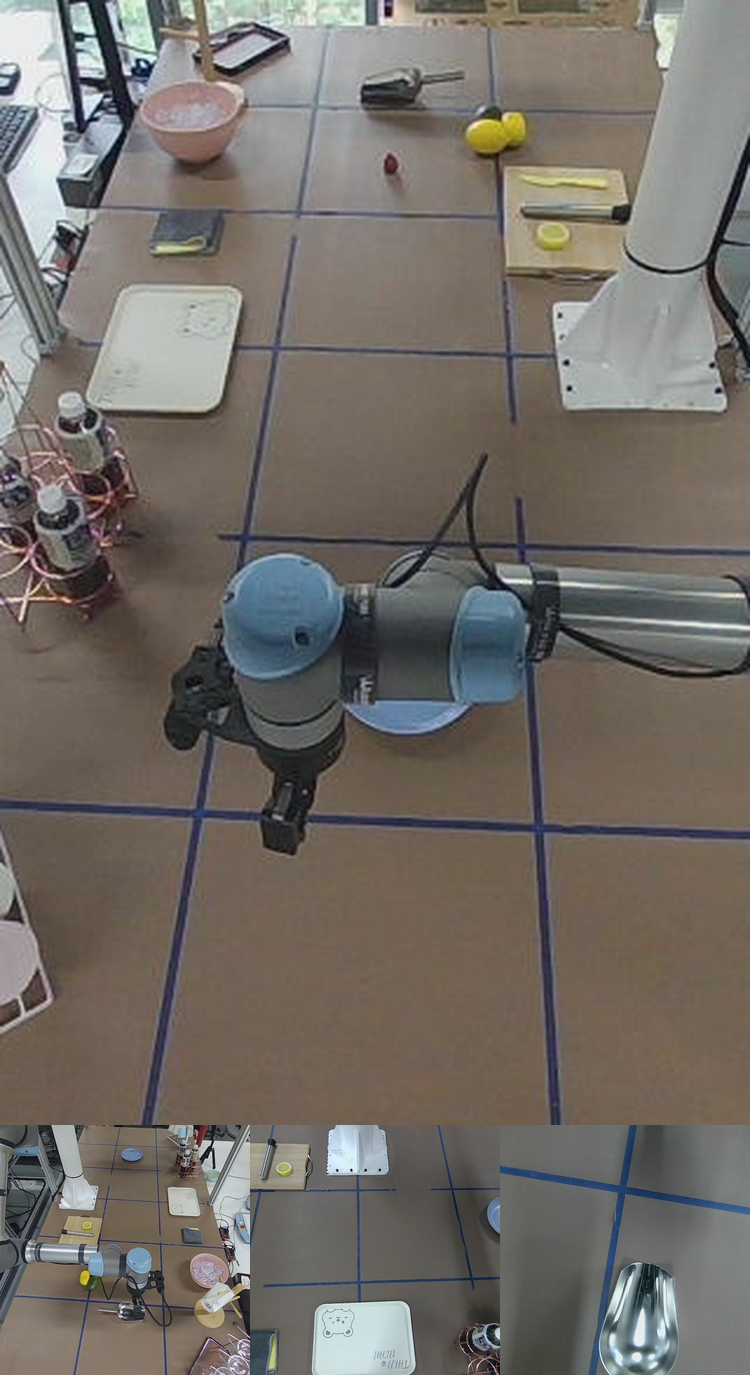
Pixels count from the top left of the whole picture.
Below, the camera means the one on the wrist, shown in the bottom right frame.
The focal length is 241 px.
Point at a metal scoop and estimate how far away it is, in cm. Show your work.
Pixel: (641, 1328)
Endpoints: (604, 1318), (677, 1318)
Size in pixels = 677 - 604 = 73 px
Actual size ≈ 9.3 cm
Depth = focal length × actual size / size in pixels = 241 × 9.3 / 73 = 30.7 cm
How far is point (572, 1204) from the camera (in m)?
0.326
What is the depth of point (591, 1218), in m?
0.327
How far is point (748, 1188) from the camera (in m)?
0.335
